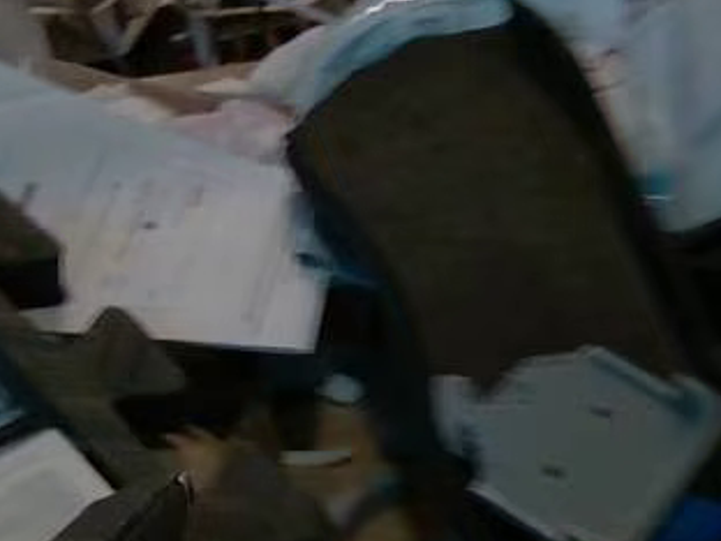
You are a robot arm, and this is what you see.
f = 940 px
The spot at 306,297 vs the spot at 576,414, which is nearer the lens?
Answer: spot at 576,414
The spot at 155,454 or the spot at 253,204: which one is farther away from the camera?
Answer: spot at 253,204
How far is the spot at 719,364 from where the picture was taken (metres)? Leave out the unit.
Answer: 0.225
Measure the spot at 155,454 to the spot at 172,135, straight line. In metres, please. Leave out the unit.
Answer: 0.133
What's the depth of the spot at 68,234 in this frame (metres)? Leave out the unit.
Answer: 0.295
please estimate depth for the spot at 172,135
In metres, please. Leave out the unit.
Answer: 0.325
